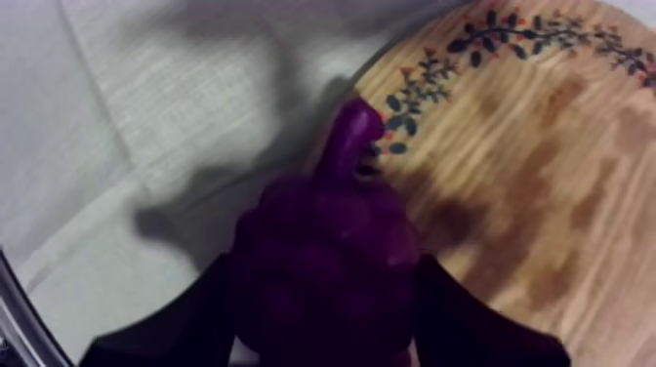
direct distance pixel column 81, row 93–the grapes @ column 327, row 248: 148 millimeters
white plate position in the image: not in view
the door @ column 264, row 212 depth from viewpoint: not in this picture
